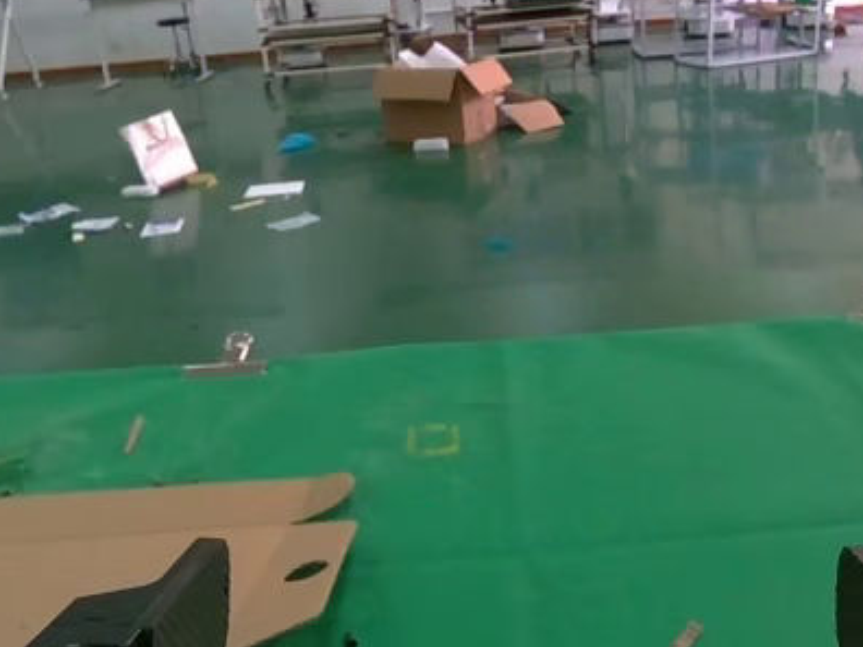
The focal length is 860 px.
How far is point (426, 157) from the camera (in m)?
4.662
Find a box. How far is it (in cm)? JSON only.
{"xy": [426, 105], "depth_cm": 443.2}
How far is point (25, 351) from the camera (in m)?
2.740
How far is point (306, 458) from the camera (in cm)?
62.3
